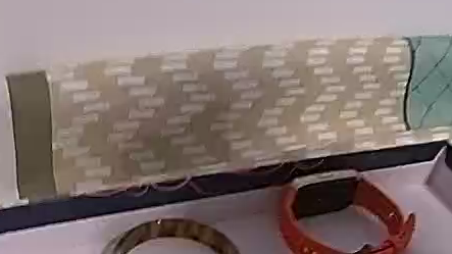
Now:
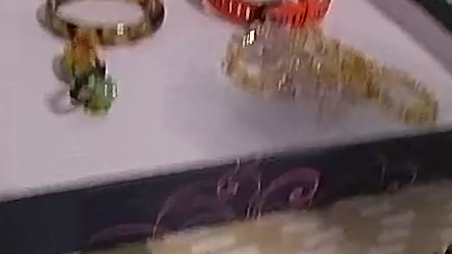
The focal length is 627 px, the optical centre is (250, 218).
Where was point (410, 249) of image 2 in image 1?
out of view
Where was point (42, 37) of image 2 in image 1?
out of view
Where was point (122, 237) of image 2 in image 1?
out of view
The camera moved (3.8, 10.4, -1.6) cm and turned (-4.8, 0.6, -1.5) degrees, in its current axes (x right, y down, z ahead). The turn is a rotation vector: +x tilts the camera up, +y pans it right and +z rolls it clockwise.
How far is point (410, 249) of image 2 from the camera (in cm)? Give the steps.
Match in image 1: out of view, so can't triangulate
Depth ~ 23.0 cm
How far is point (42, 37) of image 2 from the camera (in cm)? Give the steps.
Match in image 1: out of view, so can't triangulate
Depth ~ 28.1 cm
